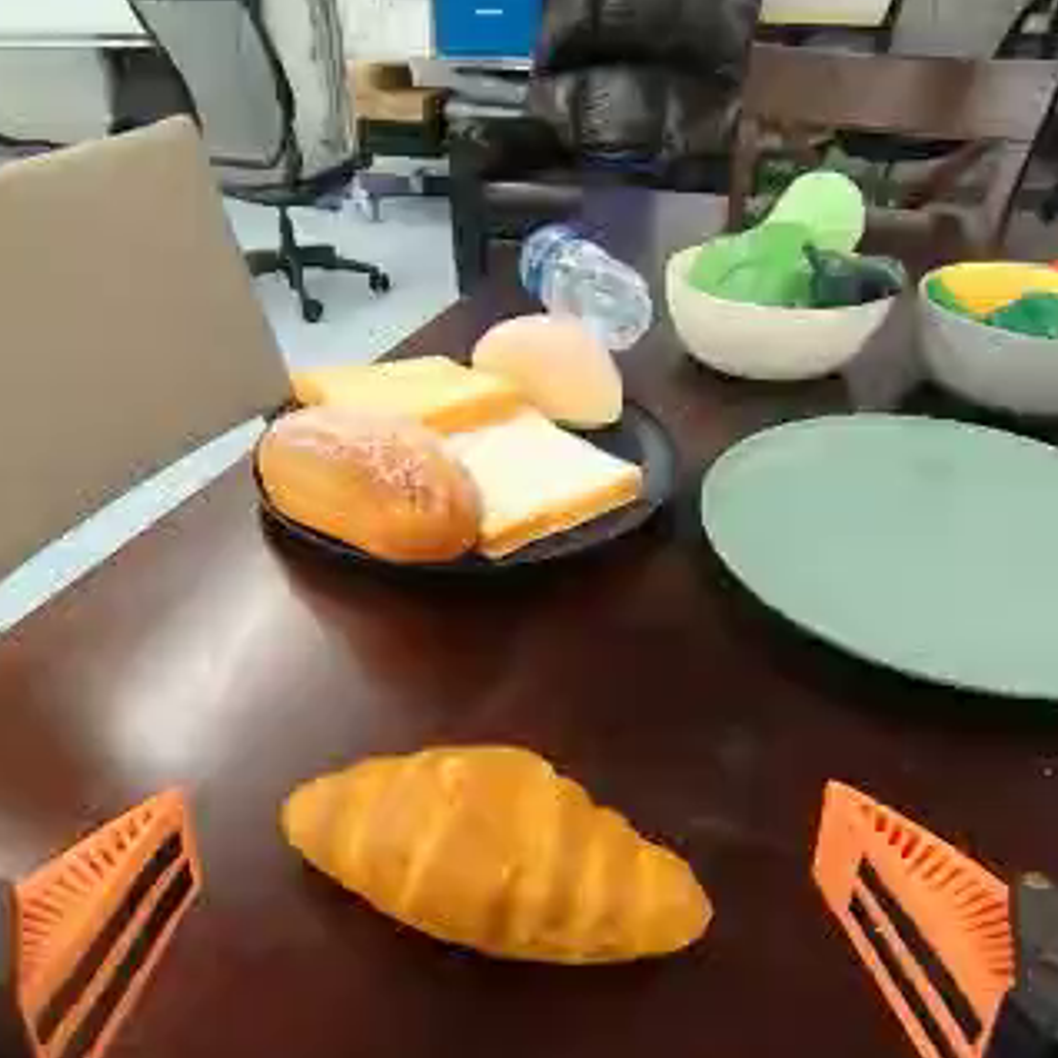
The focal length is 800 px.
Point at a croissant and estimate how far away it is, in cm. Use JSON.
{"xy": [470, 843], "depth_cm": 24.3}
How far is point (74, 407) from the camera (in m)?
0.668
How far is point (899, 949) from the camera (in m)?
0.147
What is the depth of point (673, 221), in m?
0.973
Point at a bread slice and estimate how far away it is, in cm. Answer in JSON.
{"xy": [547, 484], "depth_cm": 44.8}
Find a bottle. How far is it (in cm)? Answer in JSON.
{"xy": [567, 271], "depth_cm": 64.9}
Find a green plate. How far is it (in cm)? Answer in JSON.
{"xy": [966, 553], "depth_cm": 42.6}
